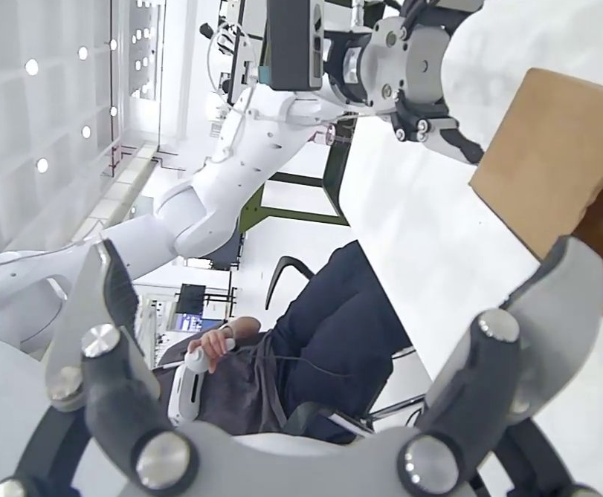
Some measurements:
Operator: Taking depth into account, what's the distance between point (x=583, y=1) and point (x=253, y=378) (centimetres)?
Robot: 101.3 cm
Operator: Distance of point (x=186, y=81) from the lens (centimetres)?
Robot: Estimated at 620.7 cm.
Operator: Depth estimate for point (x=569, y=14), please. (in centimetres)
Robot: 23.3 cm from the camera.
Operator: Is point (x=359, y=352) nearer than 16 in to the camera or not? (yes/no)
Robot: No.
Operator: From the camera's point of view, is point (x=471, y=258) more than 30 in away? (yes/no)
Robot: No.
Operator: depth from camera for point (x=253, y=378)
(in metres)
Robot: 1.007 m.
